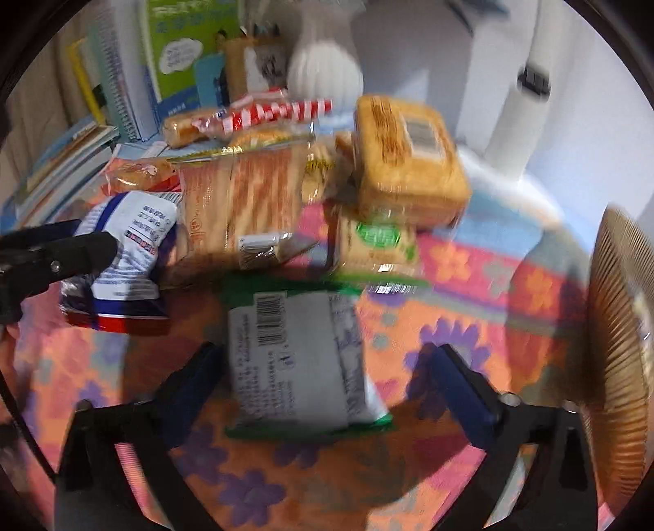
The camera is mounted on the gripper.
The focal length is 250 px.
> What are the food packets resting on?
A colourful tablecloth
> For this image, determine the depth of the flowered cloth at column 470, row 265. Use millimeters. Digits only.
135
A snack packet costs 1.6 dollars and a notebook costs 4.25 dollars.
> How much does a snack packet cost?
1.6 dollars
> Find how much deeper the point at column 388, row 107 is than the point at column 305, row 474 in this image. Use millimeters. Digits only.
39
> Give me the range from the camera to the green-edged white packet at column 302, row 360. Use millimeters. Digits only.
87
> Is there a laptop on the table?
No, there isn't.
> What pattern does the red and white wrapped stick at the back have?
It has red and white stripes.
